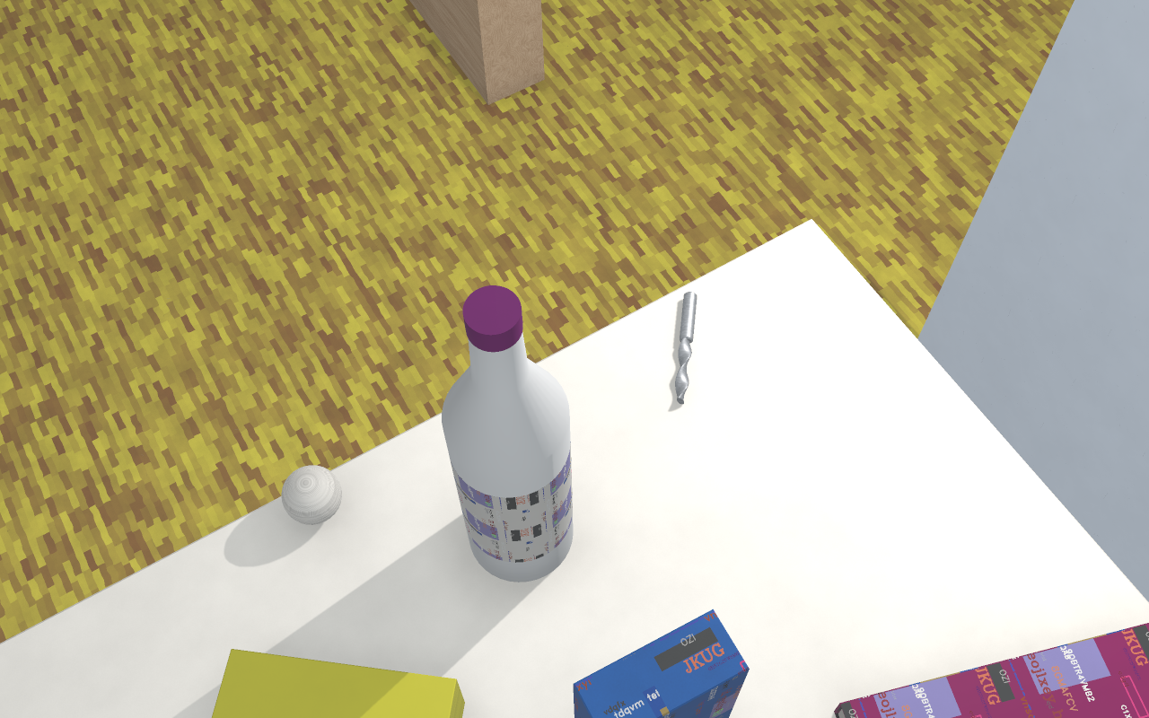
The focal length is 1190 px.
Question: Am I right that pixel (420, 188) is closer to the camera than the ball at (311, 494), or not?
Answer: no

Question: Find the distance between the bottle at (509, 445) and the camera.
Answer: 0.67 meters

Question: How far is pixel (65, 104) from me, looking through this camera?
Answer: 2.09 meters

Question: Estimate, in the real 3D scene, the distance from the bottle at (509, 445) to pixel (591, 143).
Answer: 1.43 meters

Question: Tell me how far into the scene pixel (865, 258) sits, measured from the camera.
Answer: 1.91 meters

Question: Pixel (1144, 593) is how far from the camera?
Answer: 1.28 meters

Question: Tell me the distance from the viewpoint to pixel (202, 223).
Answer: 1.96 meters

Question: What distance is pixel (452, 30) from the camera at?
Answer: 2.06 meters

